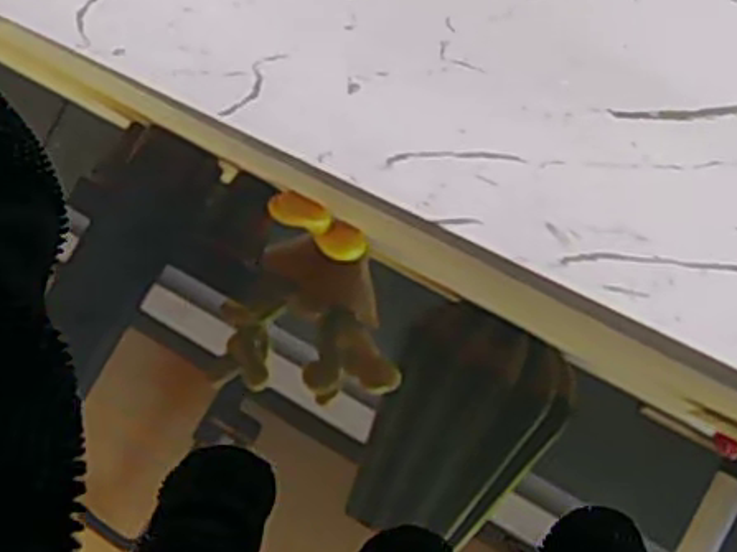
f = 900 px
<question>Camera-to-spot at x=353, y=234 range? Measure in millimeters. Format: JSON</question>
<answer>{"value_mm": 724}</answer>
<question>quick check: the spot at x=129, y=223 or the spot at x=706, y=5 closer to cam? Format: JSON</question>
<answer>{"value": "spot at x=706, y=5"}</answer>
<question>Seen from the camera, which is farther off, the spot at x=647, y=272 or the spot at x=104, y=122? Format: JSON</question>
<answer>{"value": "spot at x=104, y=122"}</answer>
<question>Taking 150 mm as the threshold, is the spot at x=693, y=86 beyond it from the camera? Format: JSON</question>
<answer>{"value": true}</answer>
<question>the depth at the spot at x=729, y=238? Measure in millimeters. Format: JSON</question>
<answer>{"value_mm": 283}</answer>
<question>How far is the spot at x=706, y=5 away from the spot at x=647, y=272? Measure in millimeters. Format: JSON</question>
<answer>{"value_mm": 169}</answer>
